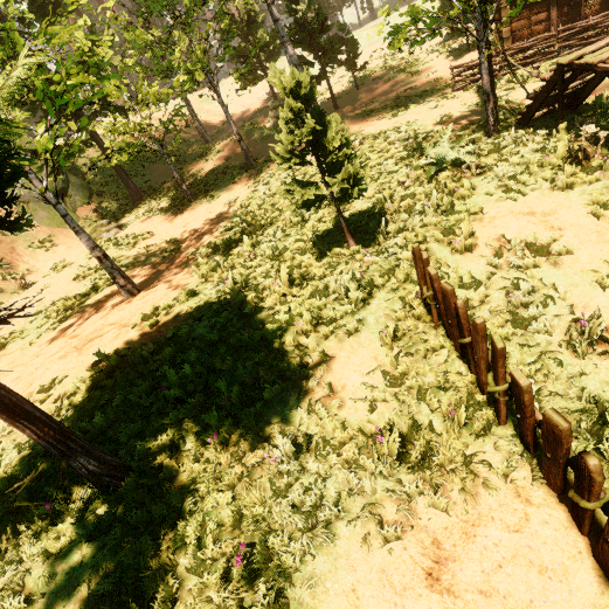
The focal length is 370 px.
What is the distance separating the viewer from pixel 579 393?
420cm

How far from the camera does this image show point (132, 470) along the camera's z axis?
5172 millimetres

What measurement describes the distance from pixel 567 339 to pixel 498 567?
298cm

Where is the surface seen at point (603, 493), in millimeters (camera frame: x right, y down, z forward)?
(2404, 1520, 2839)

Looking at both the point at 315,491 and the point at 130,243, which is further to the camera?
the point at 130,243

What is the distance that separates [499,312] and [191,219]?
13800 mm

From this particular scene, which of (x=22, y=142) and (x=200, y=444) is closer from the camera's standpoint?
(x=200, y=444)

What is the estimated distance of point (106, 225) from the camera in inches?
671

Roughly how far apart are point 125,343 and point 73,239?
55.0 ft

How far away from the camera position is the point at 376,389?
5235 millimetres

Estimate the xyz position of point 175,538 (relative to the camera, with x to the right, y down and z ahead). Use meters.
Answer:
(-1.41, 2.59, 4.24)

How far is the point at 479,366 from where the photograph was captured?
4.31 meters

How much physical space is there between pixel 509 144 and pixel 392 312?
5778 millimetres

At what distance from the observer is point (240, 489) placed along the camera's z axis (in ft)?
14.7

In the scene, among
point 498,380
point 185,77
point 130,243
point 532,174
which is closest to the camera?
point 498,380

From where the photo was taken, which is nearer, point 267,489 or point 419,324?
point 267,489

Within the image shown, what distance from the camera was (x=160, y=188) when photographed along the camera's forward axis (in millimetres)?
22698

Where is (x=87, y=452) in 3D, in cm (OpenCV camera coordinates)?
(-260, 179, 470)

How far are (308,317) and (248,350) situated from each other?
113cm

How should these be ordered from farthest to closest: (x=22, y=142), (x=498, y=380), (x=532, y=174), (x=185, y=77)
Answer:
(x=22, y=142) > (x=185, y=77) > (x=532, y=174) > (x=498, y=380)

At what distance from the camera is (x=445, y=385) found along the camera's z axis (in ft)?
16.0

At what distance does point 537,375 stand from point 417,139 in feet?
29.6

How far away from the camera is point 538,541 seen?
3397 mm
